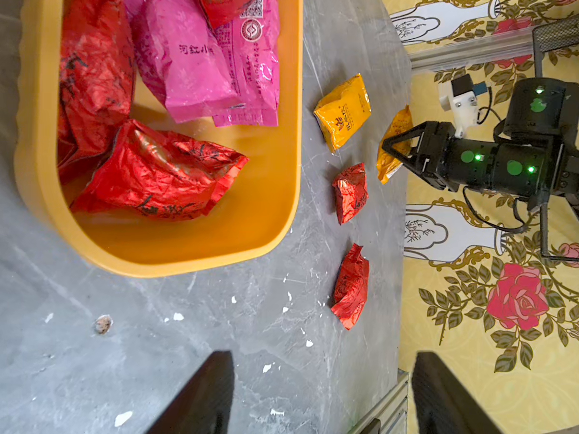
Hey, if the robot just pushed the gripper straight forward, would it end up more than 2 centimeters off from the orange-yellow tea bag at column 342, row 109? Yes
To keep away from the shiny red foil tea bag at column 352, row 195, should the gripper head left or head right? Left
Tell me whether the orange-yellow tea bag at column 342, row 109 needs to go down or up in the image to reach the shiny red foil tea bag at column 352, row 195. Down
